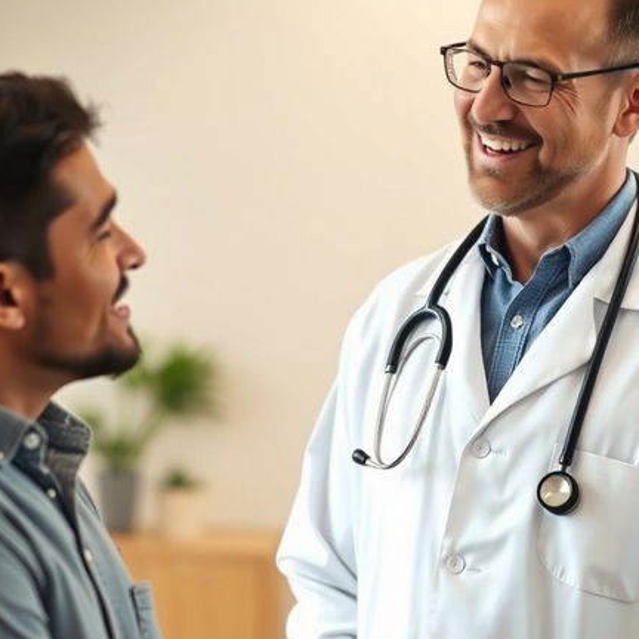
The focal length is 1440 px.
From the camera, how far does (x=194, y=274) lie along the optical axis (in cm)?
434

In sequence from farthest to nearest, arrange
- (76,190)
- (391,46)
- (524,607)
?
1. (391,46)
2. (524,607)
3. (76,190)

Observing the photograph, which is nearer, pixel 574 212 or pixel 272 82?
pixel 574 212

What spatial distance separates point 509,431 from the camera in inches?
65.2

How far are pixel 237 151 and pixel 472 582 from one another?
9.27 ft

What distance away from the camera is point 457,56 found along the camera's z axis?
3.72m

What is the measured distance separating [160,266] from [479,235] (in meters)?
2.60

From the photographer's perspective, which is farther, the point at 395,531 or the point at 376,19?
the point at 376,19

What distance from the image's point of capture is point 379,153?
167 inches

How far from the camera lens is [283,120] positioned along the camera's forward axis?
168 inches

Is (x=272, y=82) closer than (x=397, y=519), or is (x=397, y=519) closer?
(x=397, y=519)

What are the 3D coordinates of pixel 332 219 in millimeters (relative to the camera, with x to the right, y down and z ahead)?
(37, -297, 4274)

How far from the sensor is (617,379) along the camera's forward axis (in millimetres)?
1634

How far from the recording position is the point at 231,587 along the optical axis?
4073 millimetres

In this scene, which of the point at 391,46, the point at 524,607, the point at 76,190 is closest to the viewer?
the point at 76,190

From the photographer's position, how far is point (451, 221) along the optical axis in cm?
421

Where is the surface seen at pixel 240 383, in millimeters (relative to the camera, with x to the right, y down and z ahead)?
(-238, 193, 4324)

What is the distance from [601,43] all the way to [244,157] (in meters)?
2.63

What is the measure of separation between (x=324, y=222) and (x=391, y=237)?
204mm

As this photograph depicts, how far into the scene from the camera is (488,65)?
1727 millimetres

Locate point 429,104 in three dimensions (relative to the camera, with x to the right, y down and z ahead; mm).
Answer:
(323, -630, 4195)

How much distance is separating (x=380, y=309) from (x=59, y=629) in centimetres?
87

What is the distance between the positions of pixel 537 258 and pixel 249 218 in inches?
102
